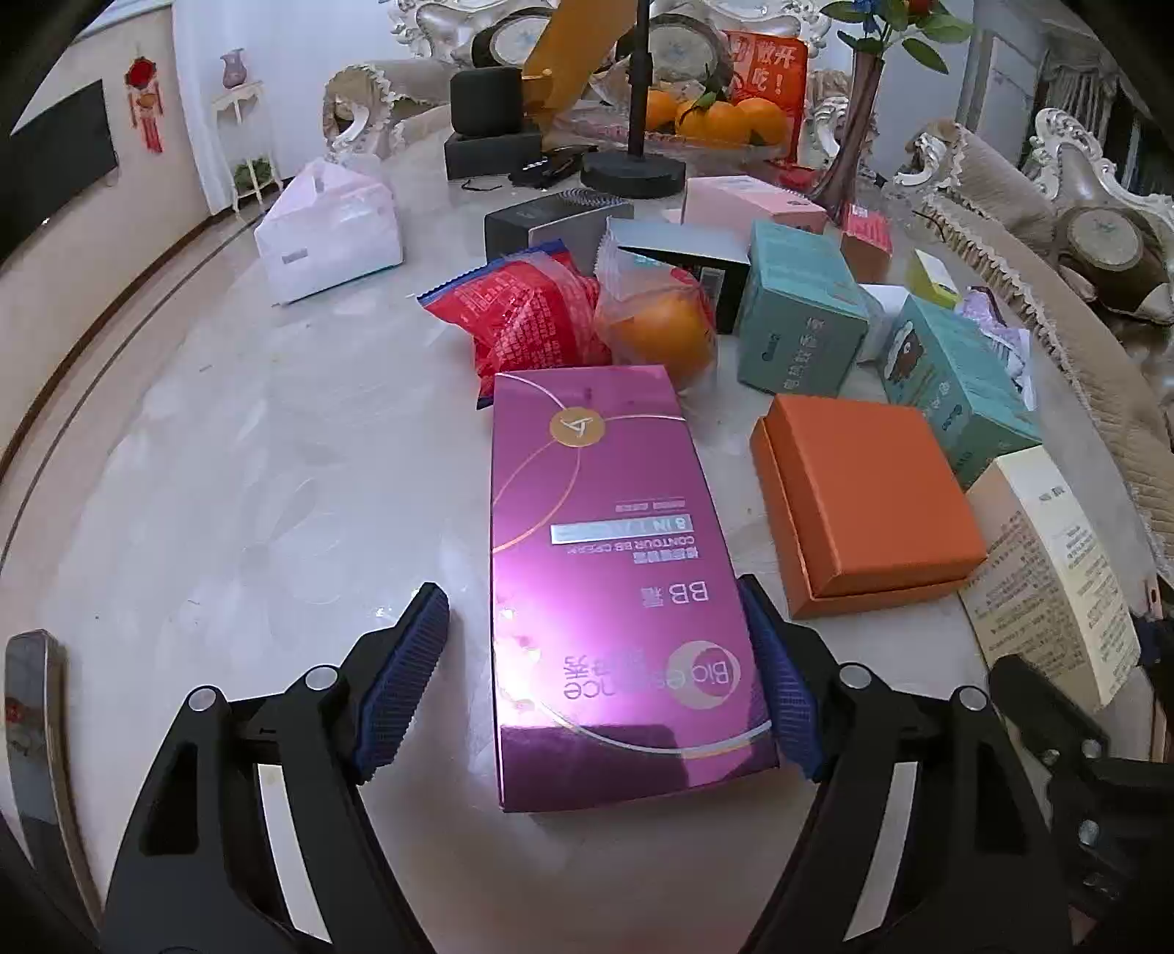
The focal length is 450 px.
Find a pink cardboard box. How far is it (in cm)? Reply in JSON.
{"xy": [625, 677], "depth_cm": 8.4}
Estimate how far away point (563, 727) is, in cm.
7.8
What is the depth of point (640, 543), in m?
0.104
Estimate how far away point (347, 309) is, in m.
0.220
